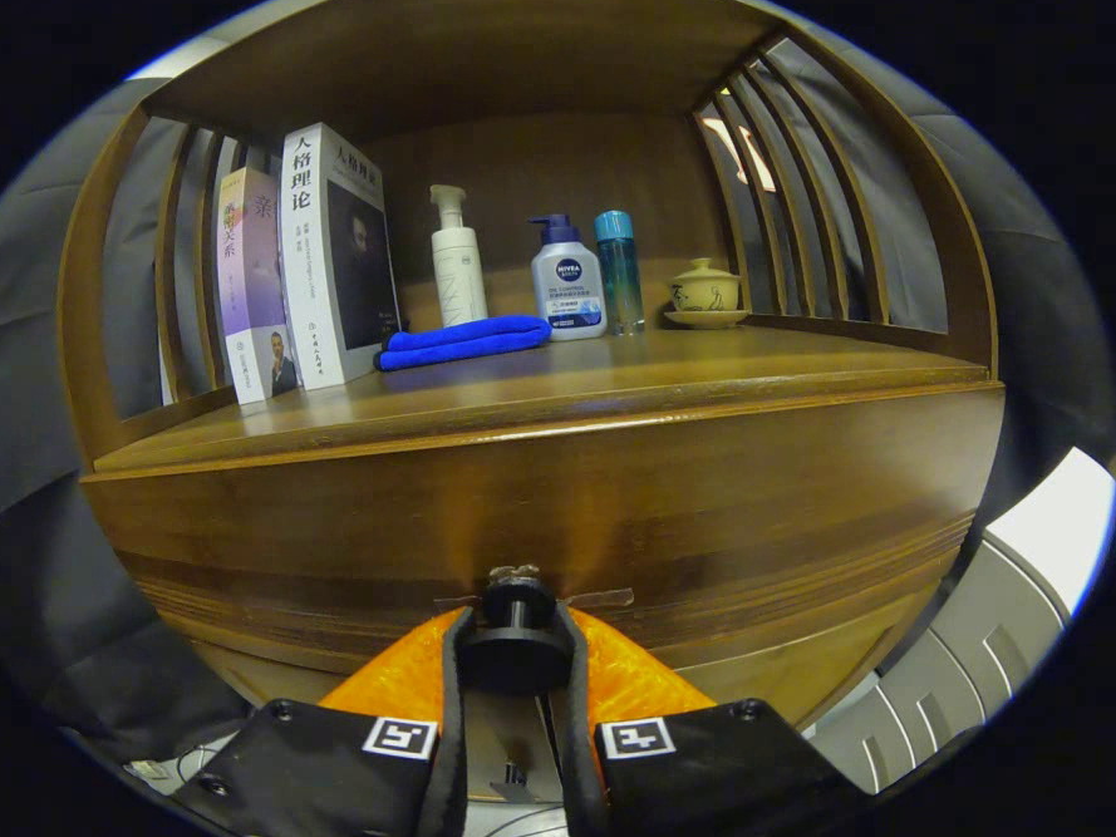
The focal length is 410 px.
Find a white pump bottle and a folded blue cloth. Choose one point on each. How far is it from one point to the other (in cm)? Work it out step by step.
White pump bottle: at (455, 256), depth ≈ 33.0 cm
Folded blue cloth: at (463, 341), depth ≈ 30.6 cm
Offset in the image plane ≈ 10.6 cm
Depth offset = 33.0 − 30.6 = 2.4 cm
Straight-line distance = √(offset in the image plane² + depth offset²) = √(10.6² + 2.4²) = 10.9 cm
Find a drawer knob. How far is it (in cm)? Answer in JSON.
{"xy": [515, 638], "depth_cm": 10.8}
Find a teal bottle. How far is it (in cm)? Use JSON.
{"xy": [618, 267], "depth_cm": 33.9}
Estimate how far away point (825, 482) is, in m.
0.122
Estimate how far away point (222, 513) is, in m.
0.144
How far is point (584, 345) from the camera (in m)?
0.295
